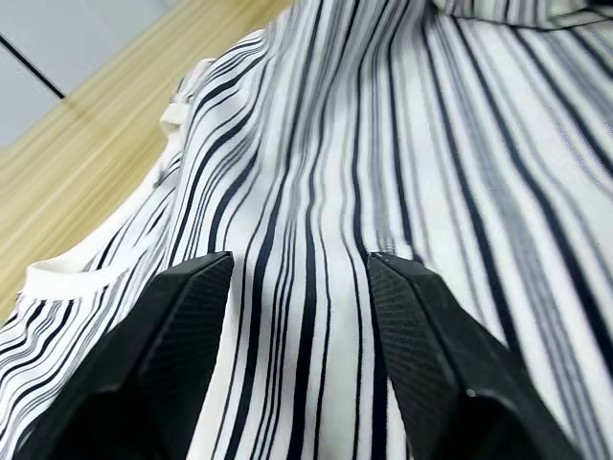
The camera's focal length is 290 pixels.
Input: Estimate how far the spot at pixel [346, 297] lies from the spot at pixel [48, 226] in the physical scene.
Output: approximately 0.296 m
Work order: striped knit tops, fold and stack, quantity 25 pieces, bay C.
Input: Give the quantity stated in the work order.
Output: 25 pieces
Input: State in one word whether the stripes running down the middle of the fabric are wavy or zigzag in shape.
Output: Wavy
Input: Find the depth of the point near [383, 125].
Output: approximately 0.145 m
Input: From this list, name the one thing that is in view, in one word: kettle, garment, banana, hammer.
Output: Garment
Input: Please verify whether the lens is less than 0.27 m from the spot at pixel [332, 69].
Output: yes
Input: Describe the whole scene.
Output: A white garment with dark blue and grey vertical stripes lies loosely spread over a light wood-grain surface, with its plain white neckline at the left. Two black gripper fingers reach in from the bottom of the view. A pale grey area with a dark line shows in the top left corner.
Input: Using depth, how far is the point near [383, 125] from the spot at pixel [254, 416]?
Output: approximately 0.138 m
